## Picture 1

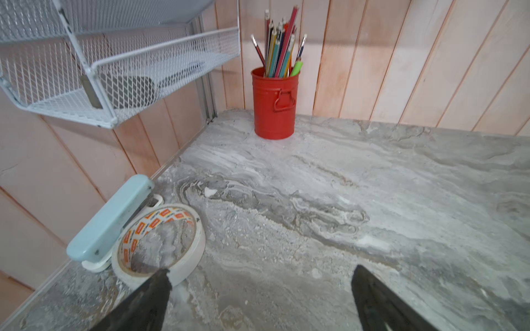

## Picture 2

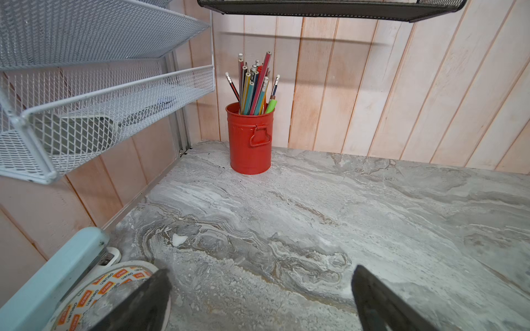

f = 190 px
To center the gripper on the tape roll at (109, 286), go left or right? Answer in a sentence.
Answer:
I'd say left.
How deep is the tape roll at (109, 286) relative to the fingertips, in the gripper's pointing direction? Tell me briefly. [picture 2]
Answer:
Around 6 cm forward.
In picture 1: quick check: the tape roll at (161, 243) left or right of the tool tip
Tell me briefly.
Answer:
From what I can see, left.
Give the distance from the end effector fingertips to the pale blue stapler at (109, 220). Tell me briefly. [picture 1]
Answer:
My estimate: 20 cm.
